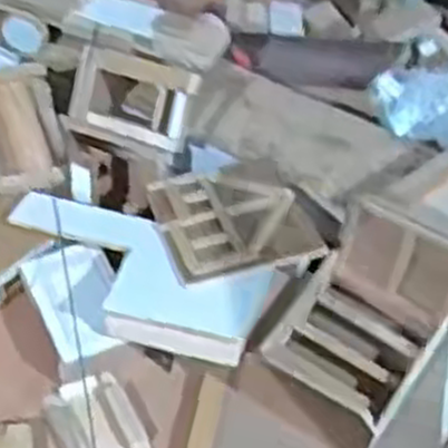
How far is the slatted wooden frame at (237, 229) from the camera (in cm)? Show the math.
Edges: (166, 246), (310, 215)
Physical size: about 13.6 cm
Apparent size = sqrt((310 - 166)^2 + (246 - 215)^2) = 147 px
Focal length: about 890 px
Depth = focal length * physical size / apparent size = 890 * 13.6 / 147 = 82.3 cm
